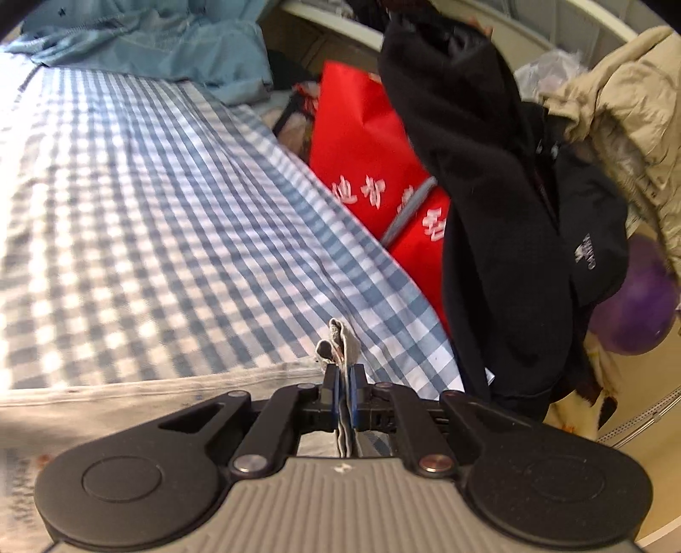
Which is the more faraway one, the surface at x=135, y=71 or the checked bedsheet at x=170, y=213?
The surface at x=135, y=71.

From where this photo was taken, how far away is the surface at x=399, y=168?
44.0 centimetres.

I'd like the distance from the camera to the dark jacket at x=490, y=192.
32.5 centimetres.

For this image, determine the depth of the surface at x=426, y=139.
33.2 centimetres.

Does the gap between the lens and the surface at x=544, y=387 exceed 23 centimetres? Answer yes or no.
Yes.

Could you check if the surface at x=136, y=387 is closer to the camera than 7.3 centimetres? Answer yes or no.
No.

